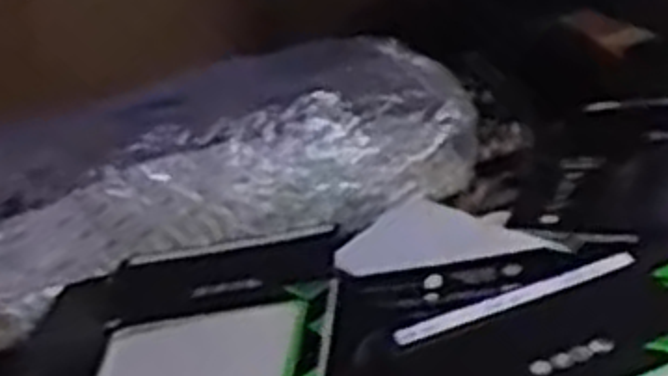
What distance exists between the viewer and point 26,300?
0.839 m

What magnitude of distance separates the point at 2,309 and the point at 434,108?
32.8 cm

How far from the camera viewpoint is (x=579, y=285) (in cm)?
69.1

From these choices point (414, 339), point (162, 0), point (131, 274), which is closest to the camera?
point (414, 339)

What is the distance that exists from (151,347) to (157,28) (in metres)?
0.782

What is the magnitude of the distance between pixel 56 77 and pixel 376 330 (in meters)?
0.796

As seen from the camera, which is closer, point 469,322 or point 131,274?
point 469,322

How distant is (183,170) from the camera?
34.48 inches

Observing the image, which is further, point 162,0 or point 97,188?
point 162,0

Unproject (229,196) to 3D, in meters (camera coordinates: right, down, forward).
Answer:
(-0.072, 0.006, 0.872)

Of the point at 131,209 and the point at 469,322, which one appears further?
the point at 131,209

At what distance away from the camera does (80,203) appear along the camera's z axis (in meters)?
0.877

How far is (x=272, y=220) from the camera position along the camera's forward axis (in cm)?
87.0

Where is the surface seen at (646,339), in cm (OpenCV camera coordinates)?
(16.2, 7.9, 64.9)

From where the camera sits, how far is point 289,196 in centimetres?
86.9

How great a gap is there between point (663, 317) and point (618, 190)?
6.36 inches

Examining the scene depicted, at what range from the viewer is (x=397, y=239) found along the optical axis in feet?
2.667

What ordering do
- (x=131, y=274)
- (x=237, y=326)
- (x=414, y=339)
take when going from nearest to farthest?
(x=414, y=339), (x=237, y=326), (x=131, y=274)

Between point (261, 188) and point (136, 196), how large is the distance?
8.5cm

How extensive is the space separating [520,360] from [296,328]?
150 millimetres

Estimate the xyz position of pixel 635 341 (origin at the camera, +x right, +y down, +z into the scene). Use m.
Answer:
(0.156, 0.080, 0.650)

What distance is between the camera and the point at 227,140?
887 mm

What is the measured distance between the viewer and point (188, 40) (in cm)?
154.1
